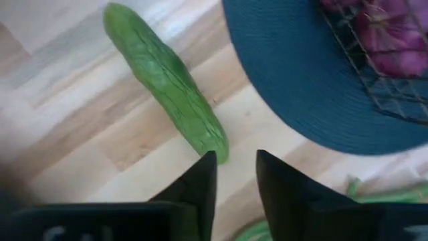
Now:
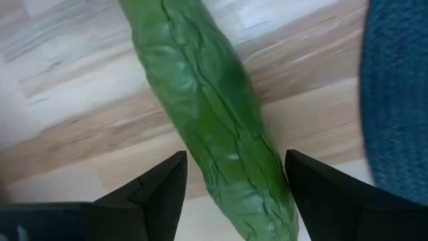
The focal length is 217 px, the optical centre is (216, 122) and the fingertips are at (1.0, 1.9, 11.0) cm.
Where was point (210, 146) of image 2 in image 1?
[173, 98]
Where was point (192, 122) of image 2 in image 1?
[162, 87]
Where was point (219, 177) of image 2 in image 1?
[181, 115]
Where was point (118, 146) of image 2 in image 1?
[111, 122]
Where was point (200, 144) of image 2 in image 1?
[167, 98]
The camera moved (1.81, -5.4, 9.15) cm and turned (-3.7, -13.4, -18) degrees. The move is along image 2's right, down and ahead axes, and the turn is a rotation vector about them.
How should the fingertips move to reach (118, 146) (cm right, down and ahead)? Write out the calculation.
In image 1: (111, 122)
Lens distortion: small
With the camera's turn undone = (111, 122) rotated by (3.7, 13.4, 18) degrees = (174, 86)
Parallax in y = 86 − 146 = -60 px
Pixels from centre = 86 − 122 = -36 px
Depth = (focal length × move down − pixels from centre × move ahead) ÷ parallax = (217 × (-5.4) − (-36) × 9.15) ÷ (-60) = (-1171.8 − (-329.4)) ÷ (-60) = -842.4 ÷ (-60) = 14.0 cm
Right of the camera = (x − centre x) × depth ÷ focal length = (118 − 216) × 14.0 ÷ 217 = -6.3 cm
Down from the camera = (y − centre y) × depth ÷ focal length = (146 − 122) × 14.0 ÷ 217 = 1.5 cm
Offset = (right, down, depth) − fingertips = (-6.3, 1.5, 14.0) − (1.0, 1.9, 11.0) = (-7.3, -0.4, 3.0) cm
Would the fingertips close on that exact spot? no
